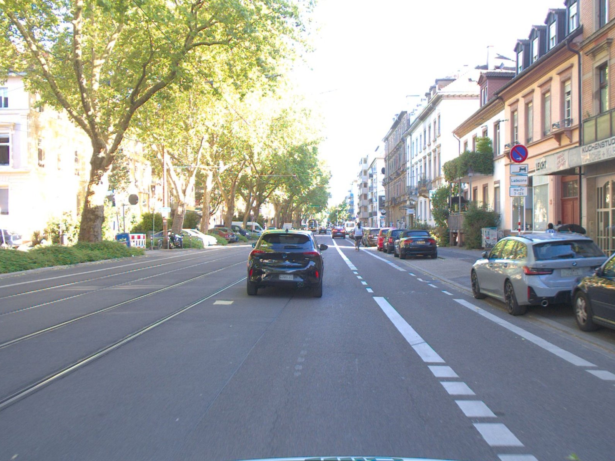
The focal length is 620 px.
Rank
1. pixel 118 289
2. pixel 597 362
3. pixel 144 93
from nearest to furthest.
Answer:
pixel 597 362
pixel 118 289
pixel 144 93

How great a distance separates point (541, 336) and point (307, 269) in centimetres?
533

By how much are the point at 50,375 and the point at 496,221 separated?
32.4 metres

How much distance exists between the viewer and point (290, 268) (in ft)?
42.6

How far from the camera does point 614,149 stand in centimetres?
1751

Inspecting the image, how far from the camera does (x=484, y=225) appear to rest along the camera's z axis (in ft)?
113

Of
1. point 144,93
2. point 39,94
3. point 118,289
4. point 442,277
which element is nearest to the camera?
point 118,289

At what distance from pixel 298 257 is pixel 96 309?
163 inches

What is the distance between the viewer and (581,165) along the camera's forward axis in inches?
780

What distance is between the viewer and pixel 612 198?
23565 mm

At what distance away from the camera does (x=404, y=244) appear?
30.3m

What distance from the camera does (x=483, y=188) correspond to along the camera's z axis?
129ft

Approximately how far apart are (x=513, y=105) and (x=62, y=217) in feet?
115

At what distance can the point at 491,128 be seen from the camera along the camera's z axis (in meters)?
37.3

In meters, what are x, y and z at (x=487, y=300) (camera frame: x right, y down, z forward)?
(4.09, 1.51, 14.03)

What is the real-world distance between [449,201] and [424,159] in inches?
799

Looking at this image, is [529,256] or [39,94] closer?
[529,256]

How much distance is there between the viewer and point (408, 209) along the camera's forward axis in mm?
75905

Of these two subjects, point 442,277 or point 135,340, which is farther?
point 442,277

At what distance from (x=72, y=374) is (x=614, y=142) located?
16.1 meters

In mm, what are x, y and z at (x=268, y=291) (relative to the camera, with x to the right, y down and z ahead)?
(-840, 1263, 13524)

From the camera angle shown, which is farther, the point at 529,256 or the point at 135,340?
the point at 529,256

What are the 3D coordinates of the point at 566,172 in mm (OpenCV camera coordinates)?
(10010, -2137, 23759)
